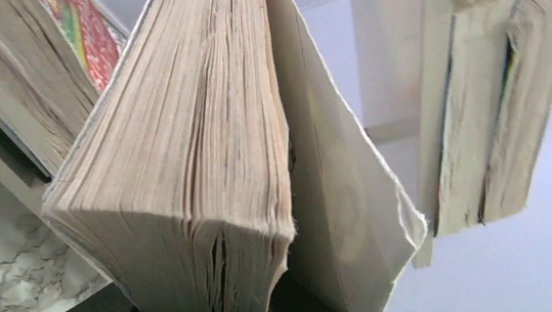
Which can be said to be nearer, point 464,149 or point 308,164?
point 308,164

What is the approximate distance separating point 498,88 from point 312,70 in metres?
0.230

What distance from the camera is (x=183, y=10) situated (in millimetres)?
103

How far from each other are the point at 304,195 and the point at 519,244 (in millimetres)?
829

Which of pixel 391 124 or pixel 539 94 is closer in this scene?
pixel 539 94

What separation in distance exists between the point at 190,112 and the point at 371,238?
42 mm

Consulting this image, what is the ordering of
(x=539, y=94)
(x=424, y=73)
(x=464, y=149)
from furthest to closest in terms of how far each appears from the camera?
(x=464, y=149), (x=539, y=94), (x=424, y=73)

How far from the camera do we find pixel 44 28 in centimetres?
20.7

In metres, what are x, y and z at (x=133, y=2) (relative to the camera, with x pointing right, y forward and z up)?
(-0.234, 0.724, 0.252)

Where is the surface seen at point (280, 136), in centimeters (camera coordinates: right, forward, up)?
(0.1, 8.0, 0.3)

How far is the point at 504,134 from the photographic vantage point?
0.314m

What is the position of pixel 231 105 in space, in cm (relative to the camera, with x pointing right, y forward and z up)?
(-0.8, 8.2, 0.9)

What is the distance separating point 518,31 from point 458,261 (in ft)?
2.099

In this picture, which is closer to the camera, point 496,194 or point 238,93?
point 238,93

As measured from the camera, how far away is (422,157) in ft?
1.063

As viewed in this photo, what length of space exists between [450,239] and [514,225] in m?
0.108

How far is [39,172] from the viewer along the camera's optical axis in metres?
0.291

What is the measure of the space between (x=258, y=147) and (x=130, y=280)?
0.106ft

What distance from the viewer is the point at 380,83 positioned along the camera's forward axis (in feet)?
1.287

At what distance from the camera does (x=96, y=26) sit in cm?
31.5

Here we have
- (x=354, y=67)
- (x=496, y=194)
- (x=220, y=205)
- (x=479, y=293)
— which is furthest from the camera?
(x=354, y=67)

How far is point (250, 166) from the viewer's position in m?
0.073

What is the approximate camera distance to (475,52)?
0.267 m
